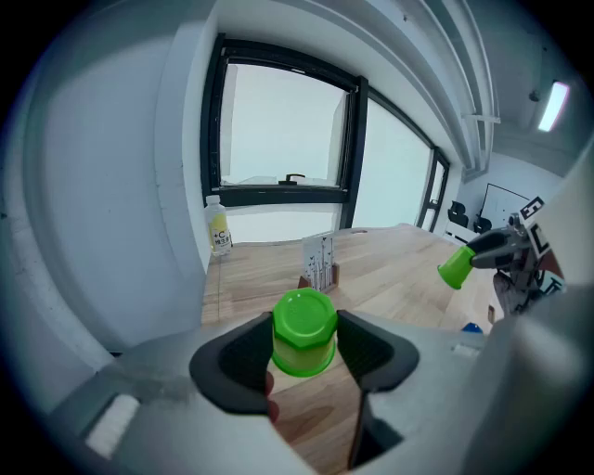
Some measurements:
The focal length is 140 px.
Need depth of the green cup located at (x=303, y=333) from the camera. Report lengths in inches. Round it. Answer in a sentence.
The green cup located at (x=303, y=333) is at a depth of 3 inches.
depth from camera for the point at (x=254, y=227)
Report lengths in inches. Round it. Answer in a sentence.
Seen from the camera, the point at (x=254, y=227) lies at a depth of 32 inches.
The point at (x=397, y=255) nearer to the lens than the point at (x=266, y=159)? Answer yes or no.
yes
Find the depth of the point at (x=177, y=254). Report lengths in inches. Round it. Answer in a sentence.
The z-distance from the camera to the point at (x=177, y=254) is 16 inches.
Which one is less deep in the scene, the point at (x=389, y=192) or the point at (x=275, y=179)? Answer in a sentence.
From the camera's viewpoint, the closer of the point at (x=389, y=192) and the point at (x=275, y=179) is the point at (x=275, y=179).
